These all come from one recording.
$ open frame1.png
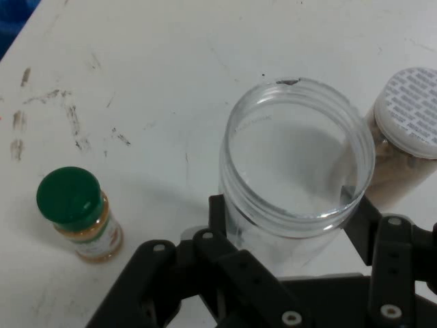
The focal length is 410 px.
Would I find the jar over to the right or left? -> left
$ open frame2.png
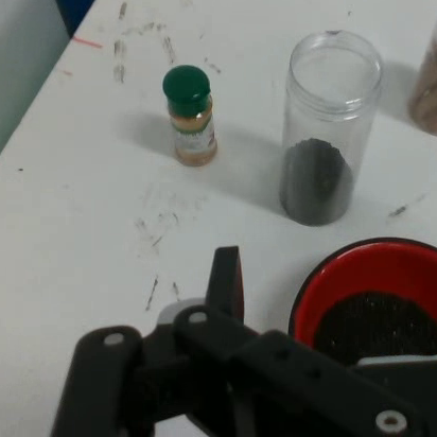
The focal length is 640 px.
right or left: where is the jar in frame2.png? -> right
